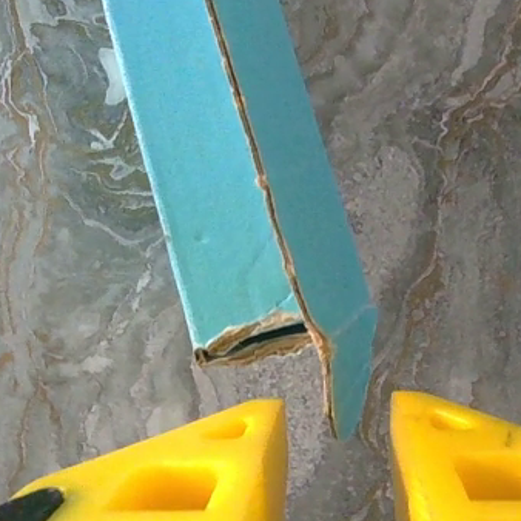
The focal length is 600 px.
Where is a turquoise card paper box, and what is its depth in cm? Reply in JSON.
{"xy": [267, 268], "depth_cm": 10.0}
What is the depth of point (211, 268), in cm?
9.9
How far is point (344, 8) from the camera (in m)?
0.268
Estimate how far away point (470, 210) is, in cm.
28.1
